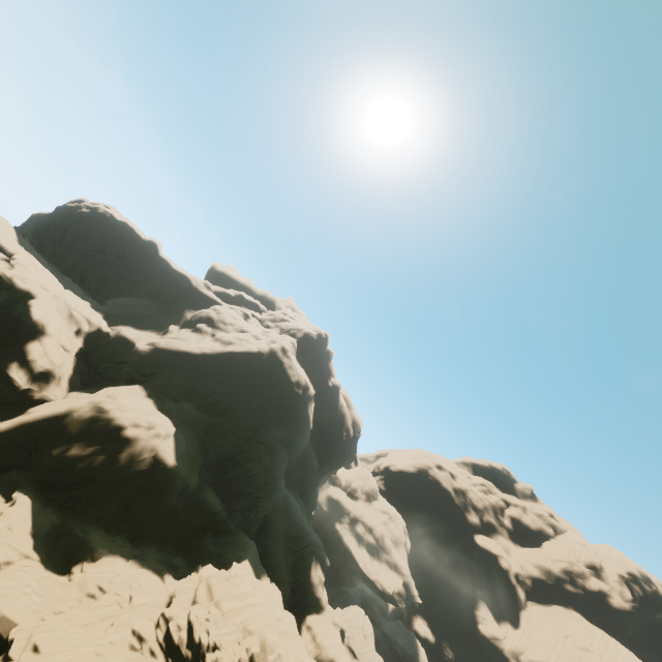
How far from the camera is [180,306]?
4869 cm

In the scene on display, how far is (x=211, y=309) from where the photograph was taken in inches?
1902

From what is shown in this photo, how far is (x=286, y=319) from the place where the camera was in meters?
60.0

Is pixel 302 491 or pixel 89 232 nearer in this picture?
pixel 89 232

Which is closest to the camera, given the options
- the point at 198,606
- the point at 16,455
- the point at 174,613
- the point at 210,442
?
the point at 174,613

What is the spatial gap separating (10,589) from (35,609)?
1.60 metres

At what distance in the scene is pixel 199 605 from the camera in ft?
68.8

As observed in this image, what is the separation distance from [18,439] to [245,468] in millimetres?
20618

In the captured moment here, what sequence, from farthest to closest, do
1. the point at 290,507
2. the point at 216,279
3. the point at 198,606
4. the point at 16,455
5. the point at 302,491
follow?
the point at 216,279
the point at 302,491
the point at 290,507
the point at 16,455
the point at 198,606

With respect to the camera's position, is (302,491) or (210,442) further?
(302,491)

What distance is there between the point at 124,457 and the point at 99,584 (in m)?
7.80

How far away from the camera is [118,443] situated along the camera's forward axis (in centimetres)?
2519

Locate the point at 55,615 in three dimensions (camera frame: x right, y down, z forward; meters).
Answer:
(-13.92, 14.39, 16.72)

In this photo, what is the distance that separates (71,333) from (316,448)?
4191 cm

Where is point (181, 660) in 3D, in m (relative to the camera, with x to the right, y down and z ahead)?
(-8.20, 18.07, 18.16)

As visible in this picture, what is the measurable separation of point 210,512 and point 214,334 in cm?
2115

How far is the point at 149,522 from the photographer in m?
27.0

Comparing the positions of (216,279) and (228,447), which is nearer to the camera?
(228,447)

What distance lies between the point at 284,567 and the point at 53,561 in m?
27.6

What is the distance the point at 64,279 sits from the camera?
3916 centimetres

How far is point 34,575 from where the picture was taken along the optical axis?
17.9 meters

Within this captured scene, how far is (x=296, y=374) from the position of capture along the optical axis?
45969 millimetres

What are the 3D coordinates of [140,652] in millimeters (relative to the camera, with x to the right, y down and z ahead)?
(-10036, 16890, 17406)
